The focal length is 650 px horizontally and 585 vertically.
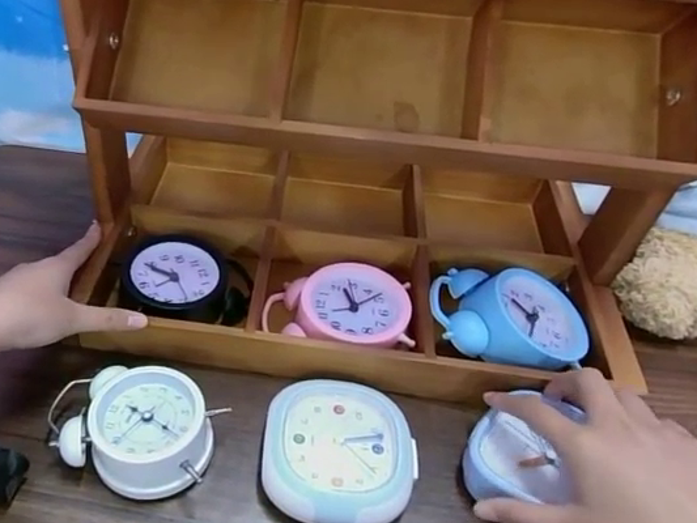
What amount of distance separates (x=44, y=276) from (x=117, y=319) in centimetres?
6.2

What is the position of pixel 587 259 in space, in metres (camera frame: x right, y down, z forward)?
(0.196, -0.004, 0.590)

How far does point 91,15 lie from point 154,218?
0.729ft

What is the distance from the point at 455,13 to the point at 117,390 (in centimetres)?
37.3

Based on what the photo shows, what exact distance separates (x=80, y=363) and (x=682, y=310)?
478 mm

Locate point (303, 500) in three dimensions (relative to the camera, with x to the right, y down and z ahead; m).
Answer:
(-0.029, 0.163, 0.424)

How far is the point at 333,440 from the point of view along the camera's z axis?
0.452 m

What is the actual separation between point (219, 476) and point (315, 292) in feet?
0.555

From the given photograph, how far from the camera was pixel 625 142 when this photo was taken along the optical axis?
1.576 ft

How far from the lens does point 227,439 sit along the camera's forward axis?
46.8cm

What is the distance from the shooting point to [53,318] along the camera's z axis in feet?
1.349

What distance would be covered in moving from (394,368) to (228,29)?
0.982 ft

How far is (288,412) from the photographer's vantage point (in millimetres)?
461

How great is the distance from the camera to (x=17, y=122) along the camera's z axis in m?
0.656

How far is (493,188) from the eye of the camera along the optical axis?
68.8cm

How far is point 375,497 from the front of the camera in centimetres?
43.2

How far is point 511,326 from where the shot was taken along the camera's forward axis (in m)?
0.510

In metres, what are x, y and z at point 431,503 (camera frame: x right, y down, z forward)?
(0.051, 0.174, 0.465)
